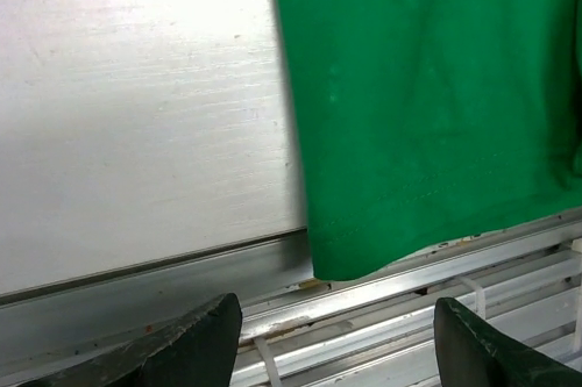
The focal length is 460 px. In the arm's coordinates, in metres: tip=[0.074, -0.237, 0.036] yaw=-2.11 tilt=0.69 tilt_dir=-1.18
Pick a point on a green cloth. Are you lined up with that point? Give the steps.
Green cloth: pixel (444, 84)
Going straight down, the gripper lands at: (305, 276)
Error right in the image ≈ 0.051 m
Error up in the image ≈ 0.068 m
Image right, in the arm's axes = (cos(yaw), sin(yaw)) = (cos(-2.11), sin(-2.11)) = (-0.513, -0.858)
Image up, in the arm's axes = (-sin(yaw), cos(yaw)) = (0.858, -0.513)
Move = error right * image right + error up * image up = 0.051 * (-0.513, -0.858) + 0.068 * (0.858, -0.513) = (0.032, -0.079) m
New position = tip + move = (0.074, -0.237) + (0.032, -0.079) = (0.106, -0.316) m
Length of the move = sqrt(0.032^2 + (-0.079)^2) = 0.085 m
Lined up (within 0.02 m)? 0.085 >= 0.02, so no
